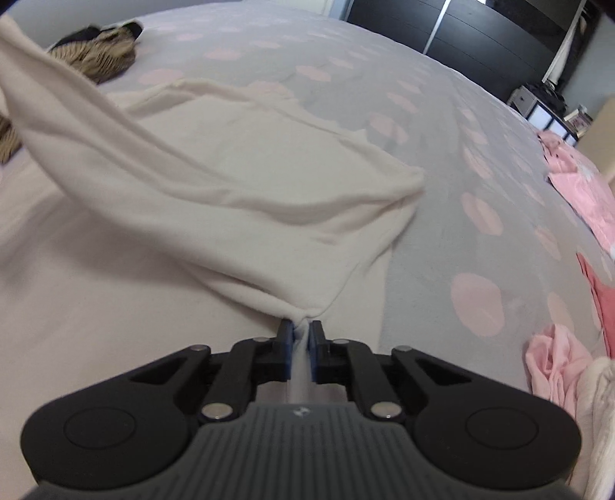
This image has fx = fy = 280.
1. In this picture, how far from the camera is the spot at column 130, row 244?
18.1 cm
2. how much further back is the spot at column 334, row 175 compared to the spot at column 263, row 324
10.7 cm
3. Checking: how far is the spot at column 182, row 74 from my camera right now?
34.5 cm
4. Say the depth of the spot at column 126, row 52.
31.4 cm
5. Estimate the camera's range to the spot at column 389, row 169.
29.2 cm
6. distance from camera to the spot at column 200, row 42?
45.5 cm
